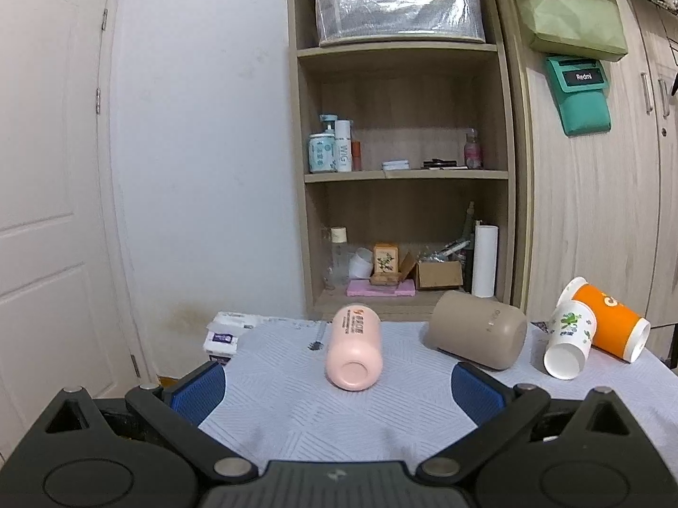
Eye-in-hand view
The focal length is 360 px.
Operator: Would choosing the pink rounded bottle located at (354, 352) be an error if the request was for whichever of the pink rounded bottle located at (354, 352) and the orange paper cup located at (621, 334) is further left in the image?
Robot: no
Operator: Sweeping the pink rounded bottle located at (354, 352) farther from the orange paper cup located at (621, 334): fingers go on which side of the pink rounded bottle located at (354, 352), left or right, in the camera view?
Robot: right
